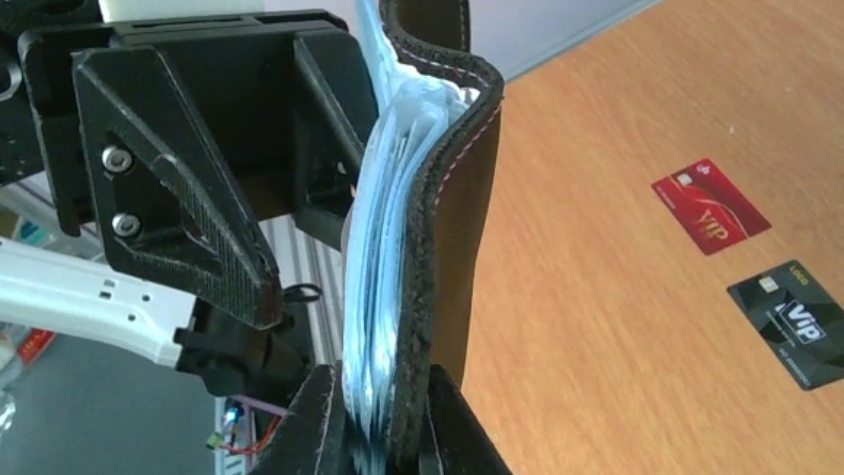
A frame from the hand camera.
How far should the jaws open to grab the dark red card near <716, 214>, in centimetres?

Roughly 5.6 cm

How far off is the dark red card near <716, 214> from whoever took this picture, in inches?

Roughly 18.4 in

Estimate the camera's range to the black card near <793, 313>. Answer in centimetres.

Roughly 40.1 cm

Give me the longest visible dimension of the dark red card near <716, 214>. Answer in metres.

Roughly 0.080 m

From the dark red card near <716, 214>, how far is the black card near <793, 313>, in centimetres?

Roughly 9.6 cm

